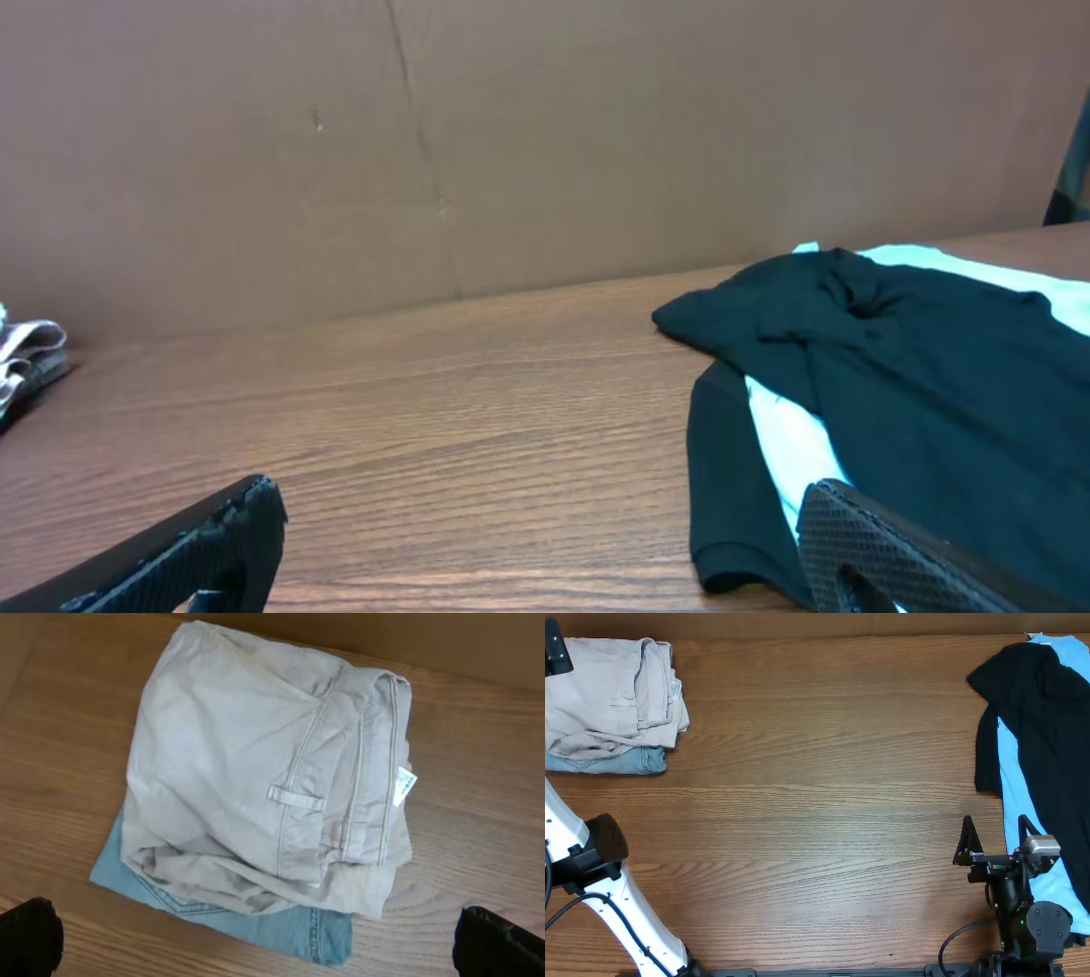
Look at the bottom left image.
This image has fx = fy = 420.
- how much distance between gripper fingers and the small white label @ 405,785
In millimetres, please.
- 357 mm
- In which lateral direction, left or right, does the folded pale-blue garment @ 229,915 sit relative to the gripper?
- left
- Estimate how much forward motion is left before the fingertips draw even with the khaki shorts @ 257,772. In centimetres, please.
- 28.9 cm
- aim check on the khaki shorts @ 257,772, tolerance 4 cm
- no
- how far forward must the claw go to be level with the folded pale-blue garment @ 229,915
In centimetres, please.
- 22.8 cm
